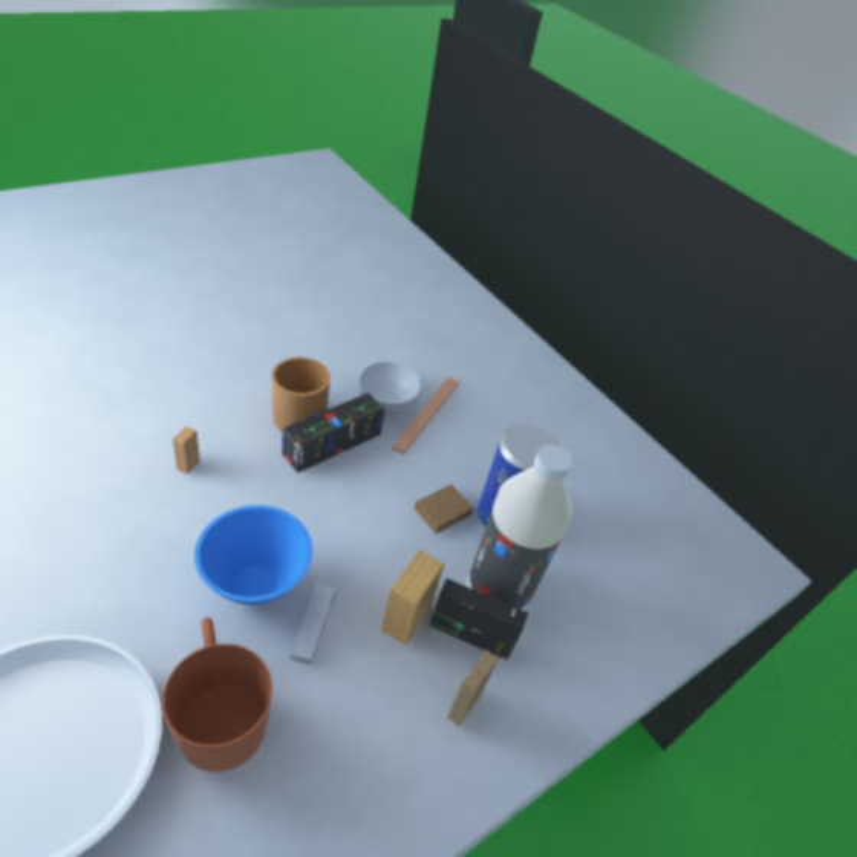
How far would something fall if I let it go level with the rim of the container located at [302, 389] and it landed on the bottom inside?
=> 66 millimetres
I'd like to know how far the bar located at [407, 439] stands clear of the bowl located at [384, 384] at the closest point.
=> 17 millimetres
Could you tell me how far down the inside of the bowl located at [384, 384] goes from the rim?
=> 31 millimetres
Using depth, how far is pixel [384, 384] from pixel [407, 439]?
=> 100 millimetres
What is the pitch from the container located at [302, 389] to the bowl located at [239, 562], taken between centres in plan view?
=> 239 millimetres
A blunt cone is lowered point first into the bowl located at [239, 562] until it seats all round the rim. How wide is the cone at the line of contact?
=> 99 millimetres
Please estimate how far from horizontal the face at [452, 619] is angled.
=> 90°
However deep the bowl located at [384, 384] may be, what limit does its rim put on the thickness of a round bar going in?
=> 76 millimetres
